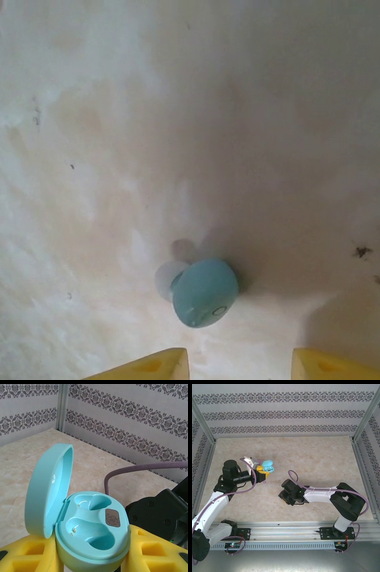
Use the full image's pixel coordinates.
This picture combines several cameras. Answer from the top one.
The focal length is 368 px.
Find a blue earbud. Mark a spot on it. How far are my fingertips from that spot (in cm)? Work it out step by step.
Where the fingertips would meet: pixel (241, 365), depth ~ 9.3 cm
Blue earbud: pixel (205, 291), depth ~ 9.3 cm
Ahead = object depth - fingertip depth = 9.3 - 9.3 = 0.0 cm
Right of the fingertips ~ -0.9 cm
Down from the fingertips ~ -1.9 cm
Total distance = sqrt(ahead**2 + right**2 + down**2) = sqrt(0.0**2 + (-0.9)**2 + (-1.9)**2) = 2.1 cm
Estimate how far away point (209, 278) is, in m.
0.094
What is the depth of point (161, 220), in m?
0.108
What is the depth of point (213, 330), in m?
0.117
